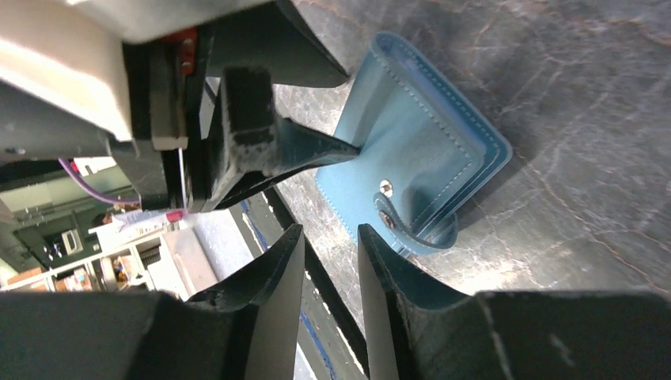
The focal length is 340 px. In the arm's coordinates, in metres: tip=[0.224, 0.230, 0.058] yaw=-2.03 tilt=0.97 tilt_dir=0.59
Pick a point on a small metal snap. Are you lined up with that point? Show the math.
Small metal snap: at (385, 185)
Going straight down, the gripper lands at: (374, 211)
Error right in the picture ≈ -0.002 m
Error up in the picture ≈ 0.011 m
Picture right, in the arm's axes = (cos(yaw), sin(yaw)) = (cos(-2.03), sin(-2.03)) = (-0.443, -0.896)
Picture up, in the arm's axes = (-sin(yaw), cos(yaw)) = (0.896, -0.443)
Move = error right · picture right + error up · picture up = -0.002 · (-0.443, -0.896) + 0.011 · (0.896, -0.443) = (0.011, -0.003) m
Goal = tip + move = (0.224, 0.230) + (0.011, -0.003) = (0.235, 0.227) m
Distance to move = √(0.011² + (-0.003)²) = 0.011 m
Lined up (within 0.02 m)? 0.011 < 0.02, so yes
